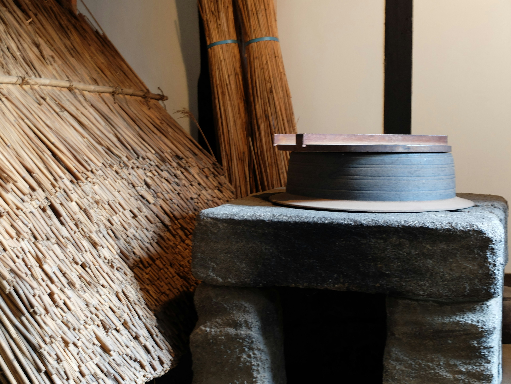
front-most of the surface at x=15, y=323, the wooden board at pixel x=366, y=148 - The surface at x=15, y=323
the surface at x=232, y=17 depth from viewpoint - 2.07 meters
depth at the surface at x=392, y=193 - 1.45 meters
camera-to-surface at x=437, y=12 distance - 2.00 meters
